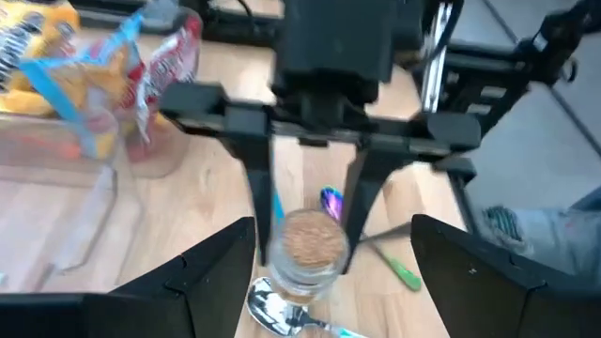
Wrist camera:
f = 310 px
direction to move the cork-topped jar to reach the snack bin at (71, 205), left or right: left
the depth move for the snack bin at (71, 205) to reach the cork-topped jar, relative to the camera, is closer
